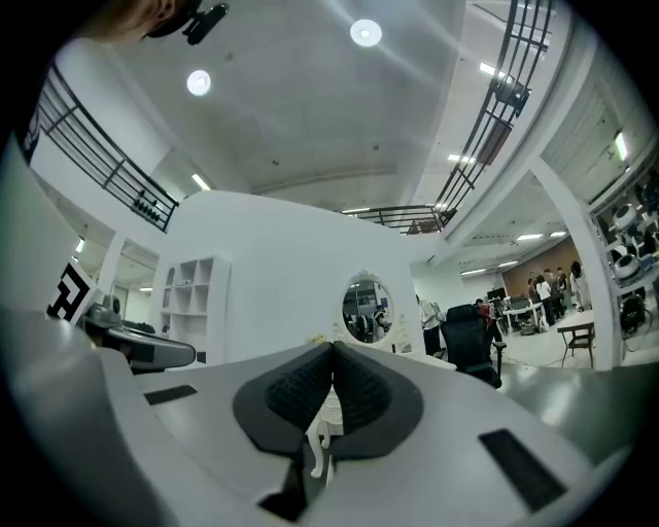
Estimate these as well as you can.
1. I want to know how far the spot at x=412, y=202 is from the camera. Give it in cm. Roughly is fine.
Somewhere near 580 cm.
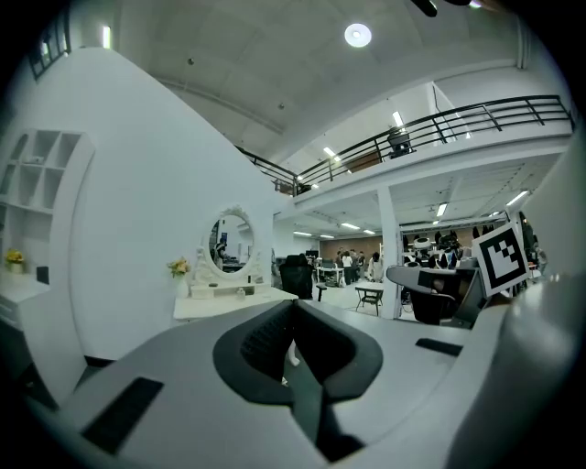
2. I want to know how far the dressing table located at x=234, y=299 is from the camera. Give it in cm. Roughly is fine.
Somewhere near 104 cm.
